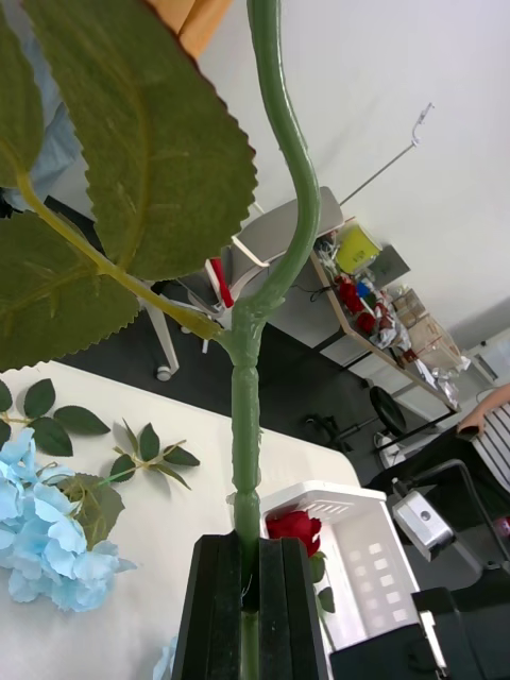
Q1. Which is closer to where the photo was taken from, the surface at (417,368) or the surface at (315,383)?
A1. The surface at (417,368).

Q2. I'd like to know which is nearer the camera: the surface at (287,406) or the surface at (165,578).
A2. The surface at (165,578).

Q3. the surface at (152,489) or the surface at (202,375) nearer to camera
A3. The surface at (152,489).

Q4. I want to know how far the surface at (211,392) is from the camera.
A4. About 206cm.

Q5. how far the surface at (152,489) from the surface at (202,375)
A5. About 156cm.

